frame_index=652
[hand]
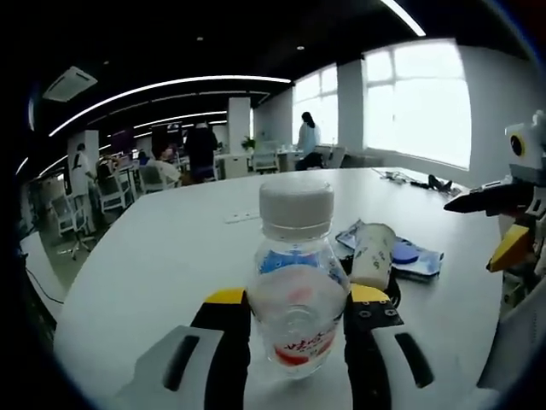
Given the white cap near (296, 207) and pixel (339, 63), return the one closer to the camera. the white cap near (296, 207)
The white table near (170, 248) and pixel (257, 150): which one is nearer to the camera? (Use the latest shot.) the white table near (170, 248)
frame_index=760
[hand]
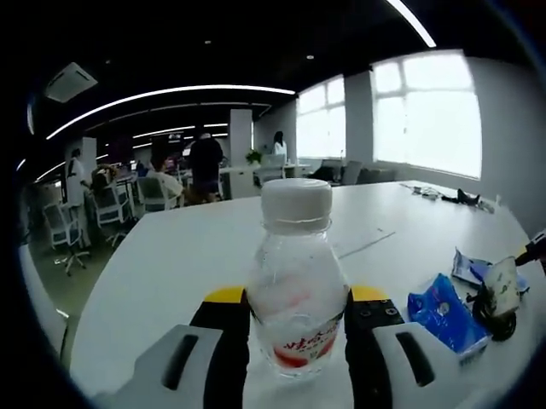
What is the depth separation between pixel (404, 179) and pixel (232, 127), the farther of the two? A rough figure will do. approx. 267 centimetres
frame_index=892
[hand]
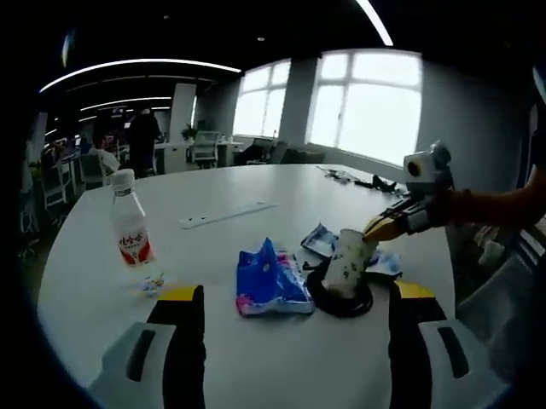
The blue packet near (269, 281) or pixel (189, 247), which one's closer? the blue packet near (269, 281)
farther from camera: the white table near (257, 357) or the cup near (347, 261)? the cup
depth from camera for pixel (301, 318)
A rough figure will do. approx. 22 centimetres
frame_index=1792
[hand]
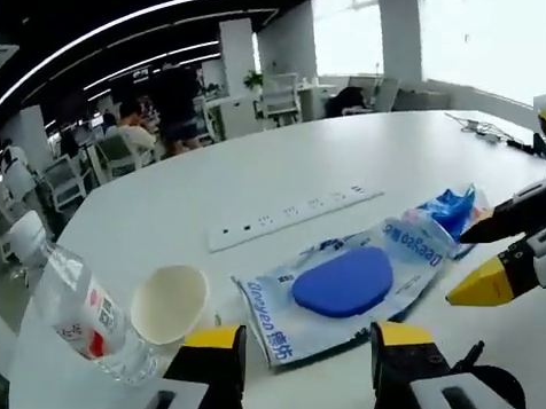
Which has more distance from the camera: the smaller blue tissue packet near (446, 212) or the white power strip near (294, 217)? the white power strip
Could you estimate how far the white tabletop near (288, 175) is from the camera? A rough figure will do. approx. 49 centimetres
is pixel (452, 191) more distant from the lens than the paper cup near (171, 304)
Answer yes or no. yes
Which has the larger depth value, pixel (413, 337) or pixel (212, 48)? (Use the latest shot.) pixel (212, 48)
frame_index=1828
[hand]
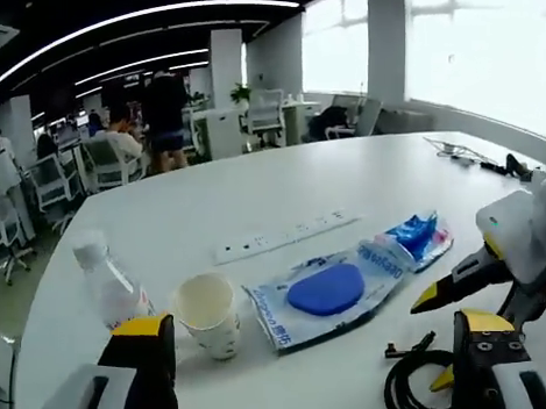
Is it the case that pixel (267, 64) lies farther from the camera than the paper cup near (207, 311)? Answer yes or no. yes
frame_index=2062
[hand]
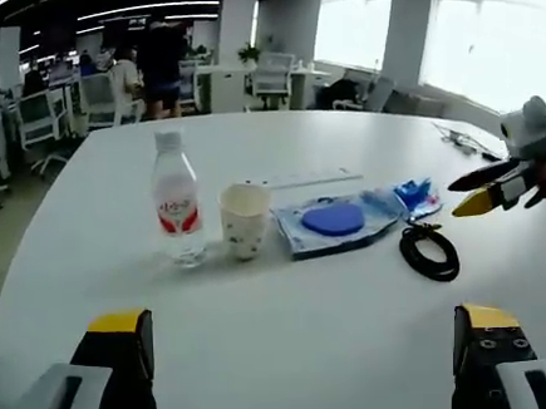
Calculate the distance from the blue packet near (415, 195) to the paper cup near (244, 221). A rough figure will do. approx. 36 centimetres
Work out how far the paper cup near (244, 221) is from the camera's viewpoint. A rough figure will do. approx. 30 centimetres
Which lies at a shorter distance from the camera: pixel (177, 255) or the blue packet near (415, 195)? pixel (177, 255)
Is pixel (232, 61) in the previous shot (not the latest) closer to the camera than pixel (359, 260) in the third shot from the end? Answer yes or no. no
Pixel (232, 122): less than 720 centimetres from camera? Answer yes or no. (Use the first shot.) yes
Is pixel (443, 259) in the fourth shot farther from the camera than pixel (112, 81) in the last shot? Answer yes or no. no
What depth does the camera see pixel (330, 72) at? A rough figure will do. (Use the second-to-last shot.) approx. 342 centimetres
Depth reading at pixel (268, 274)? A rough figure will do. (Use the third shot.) approx. 26 centimetres
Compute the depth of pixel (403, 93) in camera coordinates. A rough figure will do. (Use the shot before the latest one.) approx. 231 centimetres
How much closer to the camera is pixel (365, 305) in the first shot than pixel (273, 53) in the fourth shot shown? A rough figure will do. 510 centimetres
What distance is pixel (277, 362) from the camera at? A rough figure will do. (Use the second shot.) approx. 9 centimetres
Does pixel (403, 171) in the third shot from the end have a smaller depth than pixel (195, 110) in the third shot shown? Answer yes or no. yes
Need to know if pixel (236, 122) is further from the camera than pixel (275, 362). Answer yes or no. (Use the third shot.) yes
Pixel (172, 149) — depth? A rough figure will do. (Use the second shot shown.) approx. 239 centimetres
